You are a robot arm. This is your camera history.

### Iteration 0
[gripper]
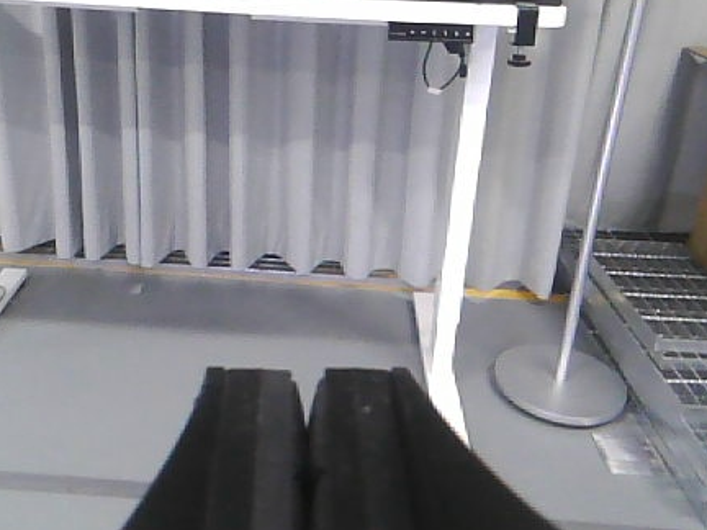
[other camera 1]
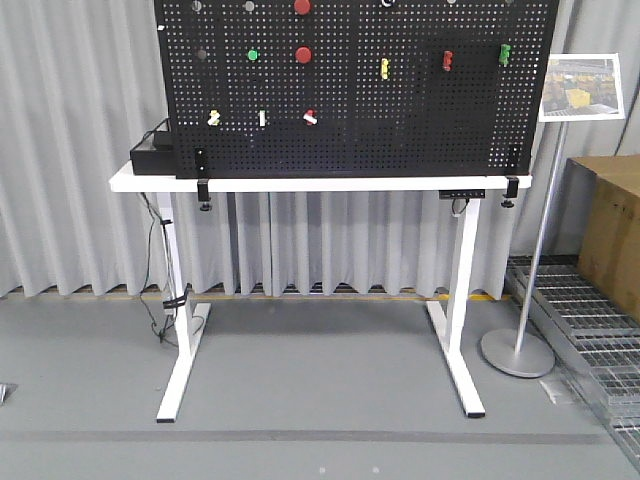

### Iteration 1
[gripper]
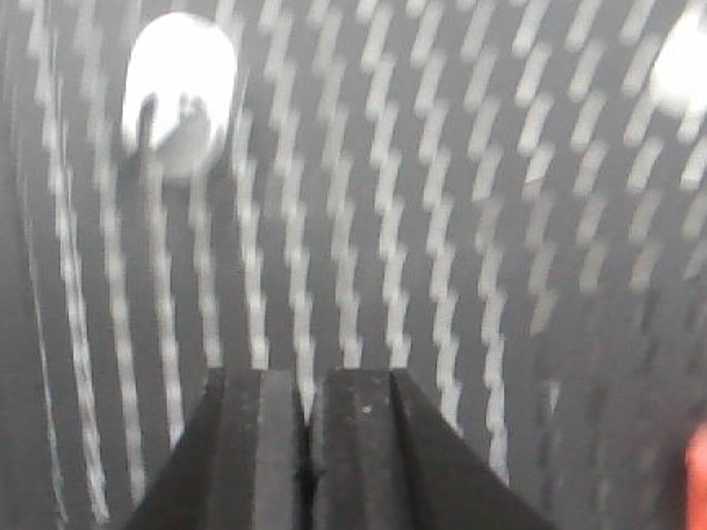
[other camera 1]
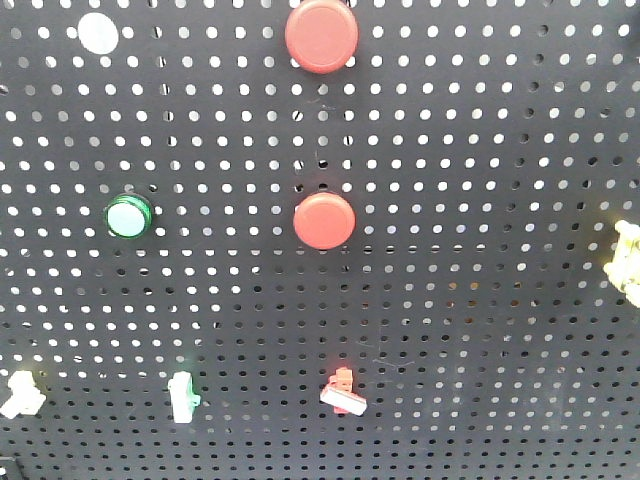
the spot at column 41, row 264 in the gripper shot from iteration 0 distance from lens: 213 cm
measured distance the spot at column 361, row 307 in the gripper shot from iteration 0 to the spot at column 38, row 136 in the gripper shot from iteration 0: 93 cm
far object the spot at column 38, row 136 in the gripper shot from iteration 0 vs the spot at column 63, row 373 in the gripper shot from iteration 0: the spot at column 38, row 136 in the gripper shot from iteration 0
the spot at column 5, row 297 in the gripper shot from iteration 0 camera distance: 194 cm
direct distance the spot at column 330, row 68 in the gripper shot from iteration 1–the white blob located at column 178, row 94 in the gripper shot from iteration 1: 5 cm
